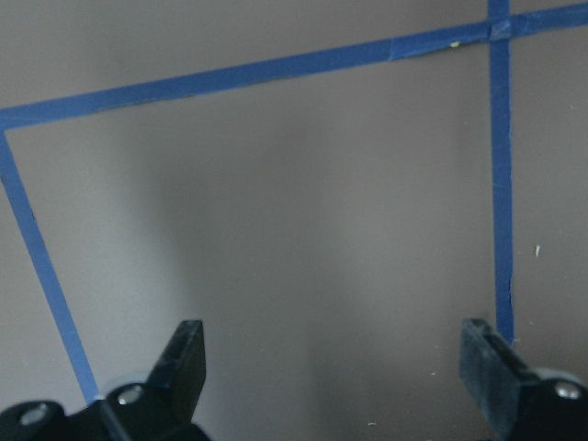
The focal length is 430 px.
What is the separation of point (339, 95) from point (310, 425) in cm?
19.2

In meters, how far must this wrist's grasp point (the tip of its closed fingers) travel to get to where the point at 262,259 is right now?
0.08

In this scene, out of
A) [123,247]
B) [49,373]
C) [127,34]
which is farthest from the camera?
[49,373]

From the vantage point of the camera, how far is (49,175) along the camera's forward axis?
0.21 metres

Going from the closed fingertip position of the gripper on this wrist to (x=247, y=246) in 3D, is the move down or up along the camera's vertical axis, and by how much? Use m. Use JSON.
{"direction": "up", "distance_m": 0.024}

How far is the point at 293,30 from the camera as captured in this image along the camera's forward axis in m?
0.20

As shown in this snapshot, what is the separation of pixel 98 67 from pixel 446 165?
0.571ft

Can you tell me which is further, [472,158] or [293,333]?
[293,333]

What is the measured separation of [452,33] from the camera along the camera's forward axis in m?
0.20

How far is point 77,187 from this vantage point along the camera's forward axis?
0.22 m

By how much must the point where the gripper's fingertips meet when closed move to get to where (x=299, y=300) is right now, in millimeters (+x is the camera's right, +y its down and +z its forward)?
(-12, 6, 76)

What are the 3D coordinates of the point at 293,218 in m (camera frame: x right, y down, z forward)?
(-0.004, -0.001, 0.222)

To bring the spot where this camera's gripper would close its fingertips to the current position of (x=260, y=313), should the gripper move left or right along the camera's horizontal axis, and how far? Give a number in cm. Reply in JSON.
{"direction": "left", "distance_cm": 3.4}

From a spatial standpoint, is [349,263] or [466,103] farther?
[349,263]

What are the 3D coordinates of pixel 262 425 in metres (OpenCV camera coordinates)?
(-0.024, 0.124, 0.258)

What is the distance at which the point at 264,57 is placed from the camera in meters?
0.20

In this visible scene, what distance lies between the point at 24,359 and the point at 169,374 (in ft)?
0.61

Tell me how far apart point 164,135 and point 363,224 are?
10.9 cm

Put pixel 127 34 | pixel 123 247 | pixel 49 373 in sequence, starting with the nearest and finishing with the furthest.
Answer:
pixel 127 34, pixel 123 247, pixel 49 373

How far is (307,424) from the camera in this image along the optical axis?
25.8 cm

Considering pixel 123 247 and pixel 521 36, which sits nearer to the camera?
pixel 521 36

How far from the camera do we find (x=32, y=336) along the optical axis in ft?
0.79

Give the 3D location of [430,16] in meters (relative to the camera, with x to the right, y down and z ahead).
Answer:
(0.059, -0.093, 0.196)

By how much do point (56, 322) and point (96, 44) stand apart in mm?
150

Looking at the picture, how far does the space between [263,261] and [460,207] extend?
107 millimetres

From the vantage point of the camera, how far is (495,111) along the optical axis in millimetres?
208

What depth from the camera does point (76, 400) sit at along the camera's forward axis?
25.2 cm
